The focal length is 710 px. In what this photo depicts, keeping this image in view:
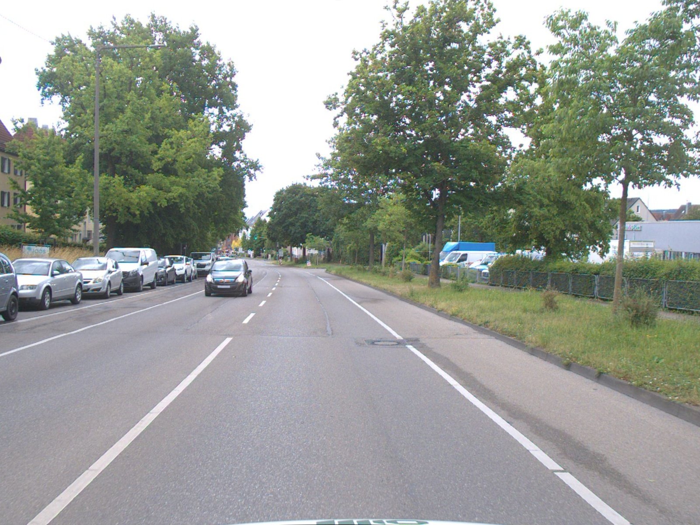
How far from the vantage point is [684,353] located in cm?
964

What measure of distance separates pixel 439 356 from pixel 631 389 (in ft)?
11.4

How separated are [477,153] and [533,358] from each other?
52.6ft

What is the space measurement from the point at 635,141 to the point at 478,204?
2119 cm

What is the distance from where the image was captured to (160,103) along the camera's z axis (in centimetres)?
5403

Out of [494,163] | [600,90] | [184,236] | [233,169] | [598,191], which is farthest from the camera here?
[233,169]

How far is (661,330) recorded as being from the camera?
1191cm

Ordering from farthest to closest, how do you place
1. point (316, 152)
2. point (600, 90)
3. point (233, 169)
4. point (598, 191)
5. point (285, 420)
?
point (233, 169) → point (316, 152) → point (598, 191) → point (600, 90) → point (285, 420)

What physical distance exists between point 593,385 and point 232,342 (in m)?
6.55

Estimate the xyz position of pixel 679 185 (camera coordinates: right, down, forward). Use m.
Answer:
(6.28, -1.40, 13.60)

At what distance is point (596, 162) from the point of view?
1310 centimetres

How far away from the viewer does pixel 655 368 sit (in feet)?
29.8

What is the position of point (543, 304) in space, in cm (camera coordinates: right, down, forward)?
(468, 97, 1721)

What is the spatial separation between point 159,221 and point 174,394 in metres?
47.0

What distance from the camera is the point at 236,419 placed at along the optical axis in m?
6.81

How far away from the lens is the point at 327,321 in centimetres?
1741

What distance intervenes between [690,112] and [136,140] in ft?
129

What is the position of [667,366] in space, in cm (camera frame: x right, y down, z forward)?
(403, 126, 907)

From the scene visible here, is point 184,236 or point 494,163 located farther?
point 184,236

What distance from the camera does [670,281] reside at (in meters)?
21.7

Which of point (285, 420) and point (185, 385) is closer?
point (285, 420)

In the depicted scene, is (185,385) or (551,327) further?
(551,327)

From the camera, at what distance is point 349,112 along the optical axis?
101 ft
